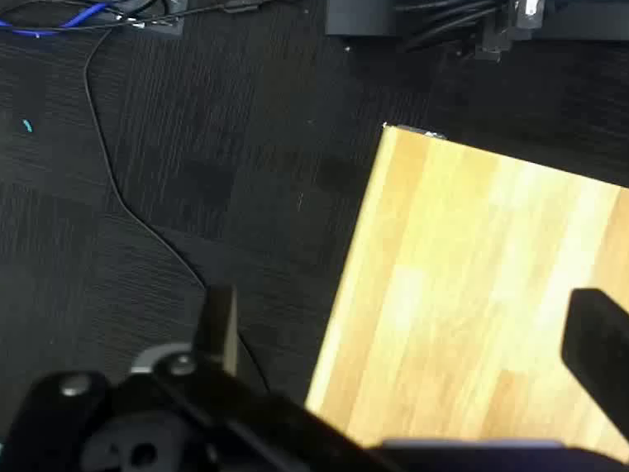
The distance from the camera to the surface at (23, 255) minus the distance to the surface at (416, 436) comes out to eighty-six centimetres.
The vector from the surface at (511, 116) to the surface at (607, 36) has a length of twenty-two centimetres.
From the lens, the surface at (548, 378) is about fifty-two centimetres away.
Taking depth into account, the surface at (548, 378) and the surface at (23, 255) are one hundred twenty-five centimetres apart.
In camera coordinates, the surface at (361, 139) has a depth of one hundred twenty-seven centimetres.
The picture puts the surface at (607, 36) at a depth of one hundred fifteen centimetres.
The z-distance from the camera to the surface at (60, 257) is one hundred thirty-nine centimetres.
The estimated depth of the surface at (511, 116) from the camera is one hundred twenty-three centimetres.
